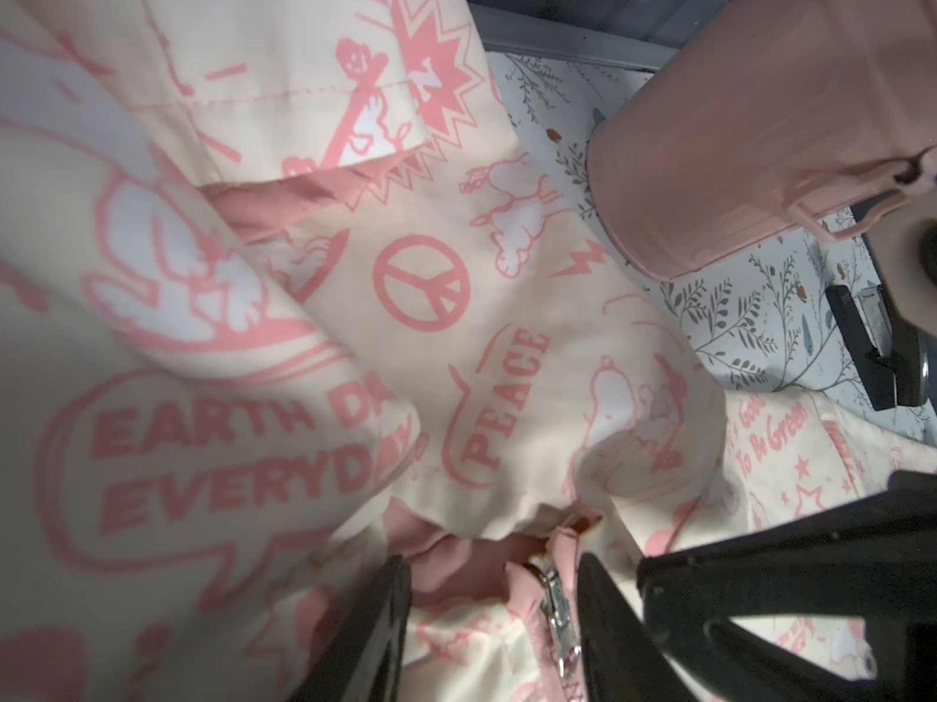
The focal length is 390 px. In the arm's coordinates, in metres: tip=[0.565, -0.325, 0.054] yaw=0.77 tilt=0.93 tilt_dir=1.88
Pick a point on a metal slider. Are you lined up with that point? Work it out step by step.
Metal slider: pixel (557, 608)
Spot straight below the gripper: (461, 564)
Gap right in the picture ≈ 0.026 m
Gap up in the picture ≈ -0.012 m
Picture right, in the arm's axes = (cos(yaw), sin(yaw)) = (cos(0.77), sin(0.77)) = (0.718, 0.696)
Picture up, in the arm's axes = (-sin(yaw), cos(yaw)) = (-0.696, 0.718)
Move = gap right × picture right + gap up × picture up = 0.026 × (0.718, 0.696) + (-0.012) × (-0.696, 0.718) = (0.027, 0.009) m
Goal = tip + move = (0.565, -0.325) + (0.027, 0.009) = (0.592, -0.316) m
Distance to move = √(0.027² + 0.009²) = 0.028 m
Lined up (within 0.02 m)? 0.028 ≥ 0.02, so no
